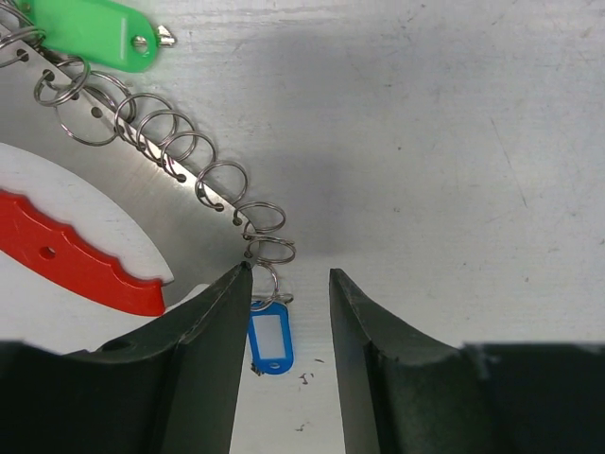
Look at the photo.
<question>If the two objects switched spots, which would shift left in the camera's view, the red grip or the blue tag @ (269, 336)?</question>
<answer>the blue tag</answer>
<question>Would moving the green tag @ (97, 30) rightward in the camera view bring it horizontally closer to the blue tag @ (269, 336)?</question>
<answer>yes</answer>
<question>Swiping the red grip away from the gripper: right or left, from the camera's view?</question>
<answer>left</answer>
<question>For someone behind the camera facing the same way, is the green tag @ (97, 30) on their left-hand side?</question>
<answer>yes</answer>
